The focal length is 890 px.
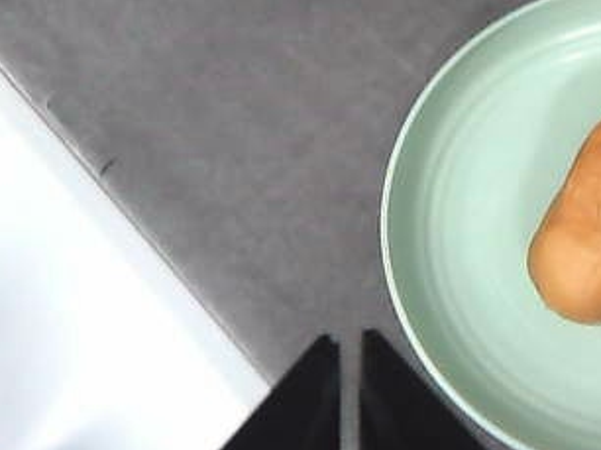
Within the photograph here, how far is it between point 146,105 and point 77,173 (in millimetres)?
50

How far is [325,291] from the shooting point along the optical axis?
401mm

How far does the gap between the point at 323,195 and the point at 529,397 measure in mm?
130

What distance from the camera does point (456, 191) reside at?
38.2 cm

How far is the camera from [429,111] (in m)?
0.379

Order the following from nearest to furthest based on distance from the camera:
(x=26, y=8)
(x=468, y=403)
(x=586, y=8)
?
(x=468, y=403)
(x=586, y=8)
(x=26, y=8)

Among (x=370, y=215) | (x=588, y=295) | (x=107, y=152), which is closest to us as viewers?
(x=588, y=295)

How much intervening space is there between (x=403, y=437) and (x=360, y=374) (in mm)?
19

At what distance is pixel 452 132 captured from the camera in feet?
1.257

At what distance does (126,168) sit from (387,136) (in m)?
0.136

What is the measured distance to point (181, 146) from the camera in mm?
446

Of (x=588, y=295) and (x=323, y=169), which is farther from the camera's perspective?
(x=323, y=169)

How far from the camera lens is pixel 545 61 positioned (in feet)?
1.248

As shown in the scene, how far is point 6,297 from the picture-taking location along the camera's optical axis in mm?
456

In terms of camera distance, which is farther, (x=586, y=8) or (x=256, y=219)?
(x=256, y=219)

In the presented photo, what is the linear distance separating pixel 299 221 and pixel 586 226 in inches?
5.65

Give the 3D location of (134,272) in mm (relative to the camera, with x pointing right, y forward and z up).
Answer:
(-80, 436, -22)

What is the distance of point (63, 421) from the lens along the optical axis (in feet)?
1.401

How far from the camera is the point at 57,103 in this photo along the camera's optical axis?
0.479m

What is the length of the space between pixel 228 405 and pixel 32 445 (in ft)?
0.322

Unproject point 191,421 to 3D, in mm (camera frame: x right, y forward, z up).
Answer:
(-48, 406, -86)

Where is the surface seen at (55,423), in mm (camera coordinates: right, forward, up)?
(-113, 428, -91)

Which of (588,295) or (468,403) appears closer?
(588,295)
